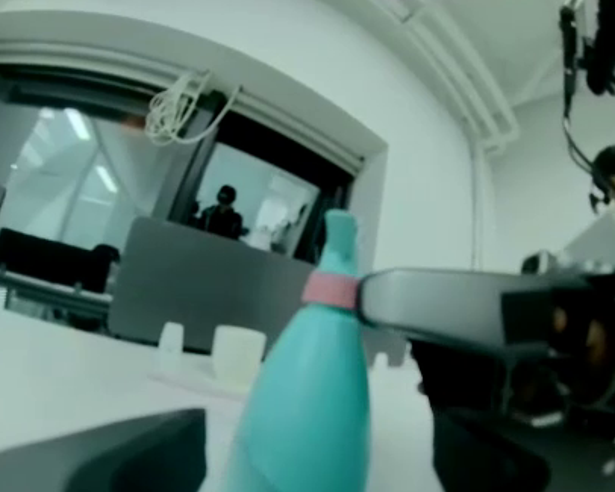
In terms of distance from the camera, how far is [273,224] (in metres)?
1.294

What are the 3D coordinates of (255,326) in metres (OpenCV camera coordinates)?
(-0.115, 0.169, 0.463)

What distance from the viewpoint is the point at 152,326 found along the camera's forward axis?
379 mm

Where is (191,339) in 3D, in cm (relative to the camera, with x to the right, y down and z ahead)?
(-23.5, 17.7, 40.4)

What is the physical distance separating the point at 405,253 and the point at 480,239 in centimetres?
97.9

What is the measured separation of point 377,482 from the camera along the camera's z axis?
0.114 meters

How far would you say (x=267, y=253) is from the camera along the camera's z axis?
507 millimetres

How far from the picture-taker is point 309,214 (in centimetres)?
140.4

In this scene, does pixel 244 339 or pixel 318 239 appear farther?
pixel 318 239

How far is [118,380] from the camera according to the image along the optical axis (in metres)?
0.205

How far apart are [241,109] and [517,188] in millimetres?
2109

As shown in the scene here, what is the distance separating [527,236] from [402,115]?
130.4 cm

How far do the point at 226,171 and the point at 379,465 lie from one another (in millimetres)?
1302

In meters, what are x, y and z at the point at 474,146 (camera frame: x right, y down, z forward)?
(1.486, -0.993, 1.790)

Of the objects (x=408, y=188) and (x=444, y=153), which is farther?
(x=444, y=153)

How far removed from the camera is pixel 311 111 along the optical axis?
3.252 ft

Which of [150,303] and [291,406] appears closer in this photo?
[291,406]

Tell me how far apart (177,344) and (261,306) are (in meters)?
0.187

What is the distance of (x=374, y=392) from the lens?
0.359 m

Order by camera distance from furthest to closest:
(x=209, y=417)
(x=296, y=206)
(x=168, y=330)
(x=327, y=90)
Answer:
(x=296, y=206), (x=327, y=90), (x=168, y=330), (x=209, y=417)

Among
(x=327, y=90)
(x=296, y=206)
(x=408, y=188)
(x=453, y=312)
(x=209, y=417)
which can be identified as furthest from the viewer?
(x=296, y=206)

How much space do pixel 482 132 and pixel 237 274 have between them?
8.043ft

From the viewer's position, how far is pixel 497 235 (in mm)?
1578
